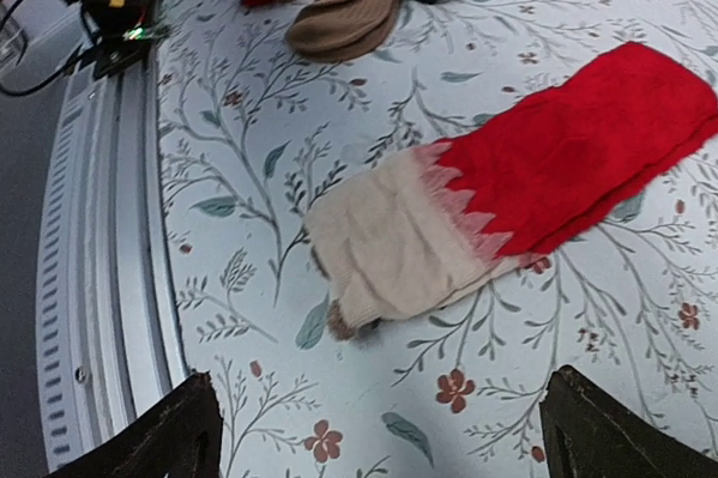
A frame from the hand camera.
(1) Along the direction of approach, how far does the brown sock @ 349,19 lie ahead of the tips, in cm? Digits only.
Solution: 24.8
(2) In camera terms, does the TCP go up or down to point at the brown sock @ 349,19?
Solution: up
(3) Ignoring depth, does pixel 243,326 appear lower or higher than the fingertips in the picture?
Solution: Higher.
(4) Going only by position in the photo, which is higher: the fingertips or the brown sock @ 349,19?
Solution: The brown sock @ 349,19.
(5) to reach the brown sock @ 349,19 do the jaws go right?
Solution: No.
